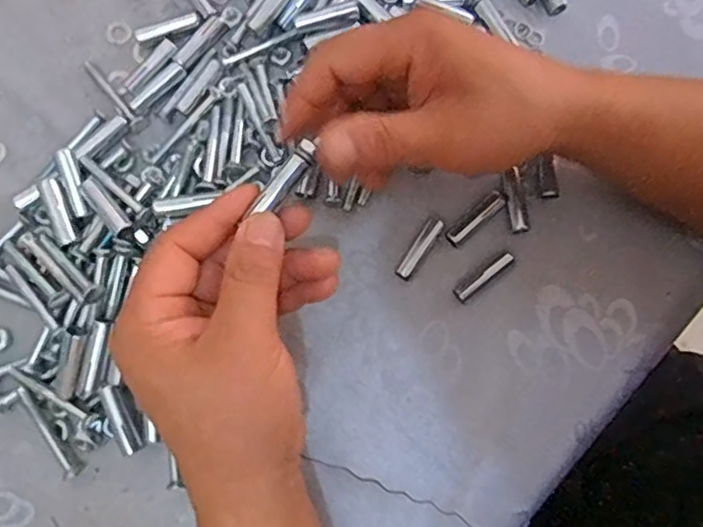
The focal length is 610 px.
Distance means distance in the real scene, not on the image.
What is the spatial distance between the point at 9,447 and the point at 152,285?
16.1 centimetres

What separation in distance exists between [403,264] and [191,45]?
18.8 cm

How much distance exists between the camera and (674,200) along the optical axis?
32.2cm

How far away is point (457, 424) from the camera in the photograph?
1.114ft

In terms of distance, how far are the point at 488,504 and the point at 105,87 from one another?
0.332 meters

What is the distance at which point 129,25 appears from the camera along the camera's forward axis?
1.304 feet

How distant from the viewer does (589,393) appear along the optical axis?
341 mm

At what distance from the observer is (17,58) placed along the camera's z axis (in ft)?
1.303

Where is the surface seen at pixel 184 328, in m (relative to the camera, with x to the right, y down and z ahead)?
(-0.070, 0.027, 0.262)

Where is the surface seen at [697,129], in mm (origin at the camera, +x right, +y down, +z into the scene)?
(169, -65, 290)

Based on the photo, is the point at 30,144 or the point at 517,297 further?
the point at 30,144

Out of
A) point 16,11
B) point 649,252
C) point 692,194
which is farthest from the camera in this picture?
point 16,11

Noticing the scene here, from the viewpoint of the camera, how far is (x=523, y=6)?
0.384m

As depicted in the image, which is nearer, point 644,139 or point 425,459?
point 644,139

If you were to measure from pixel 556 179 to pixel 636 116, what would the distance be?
0.076 m

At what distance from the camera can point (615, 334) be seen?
13.62 inches

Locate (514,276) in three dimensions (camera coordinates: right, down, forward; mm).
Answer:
(95, 7, 352)

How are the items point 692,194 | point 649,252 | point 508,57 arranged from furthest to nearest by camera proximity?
point 649,252, point 692,194, point 508,57

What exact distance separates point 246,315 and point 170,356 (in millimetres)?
35

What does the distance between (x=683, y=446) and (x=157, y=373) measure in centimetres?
41.9

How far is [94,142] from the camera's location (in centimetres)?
37.1

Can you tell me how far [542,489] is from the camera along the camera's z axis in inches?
13.12

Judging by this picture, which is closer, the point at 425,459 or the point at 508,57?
the point at 508,57
